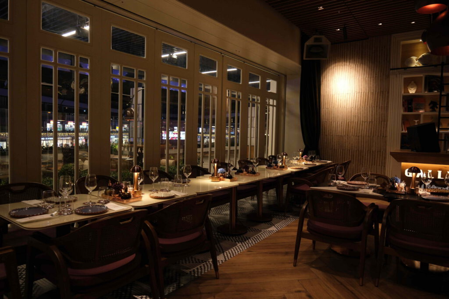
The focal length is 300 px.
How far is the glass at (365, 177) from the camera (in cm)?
361.5
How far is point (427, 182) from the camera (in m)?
3.32
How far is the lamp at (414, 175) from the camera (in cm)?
336.5
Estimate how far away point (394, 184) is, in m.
3.44
